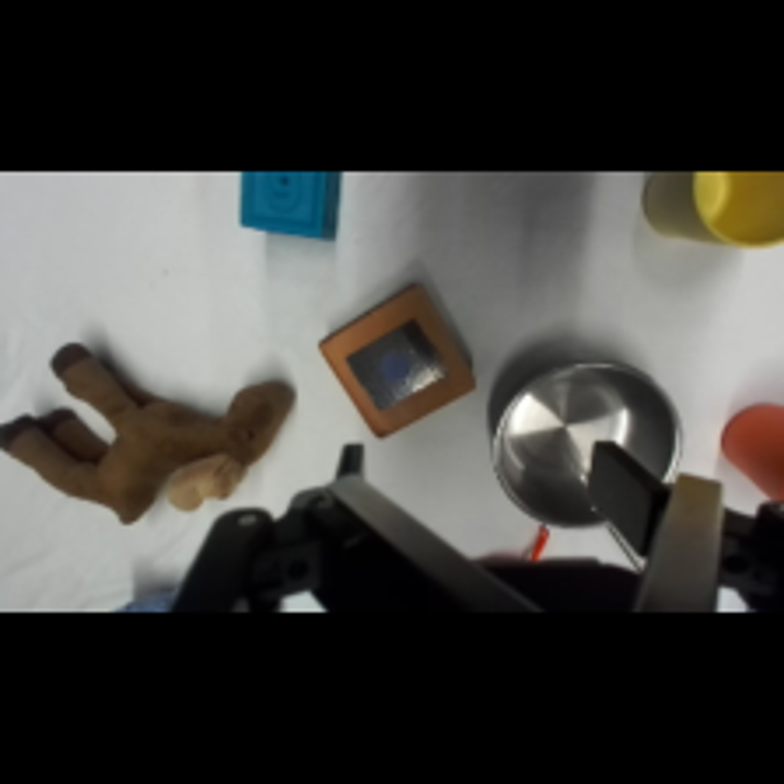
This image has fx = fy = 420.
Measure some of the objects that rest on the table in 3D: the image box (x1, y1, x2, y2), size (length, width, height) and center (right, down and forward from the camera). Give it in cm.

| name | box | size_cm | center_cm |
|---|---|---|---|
| metal bowl | [494, 364, 682, 528] | [13.0, 11.0, 4.9] | [14.6, 4.0, 33.2] |

